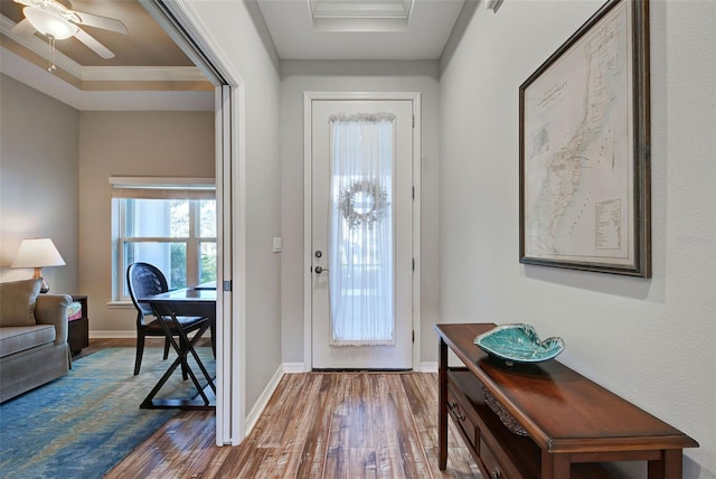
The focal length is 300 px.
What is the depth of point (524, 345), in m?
1.10
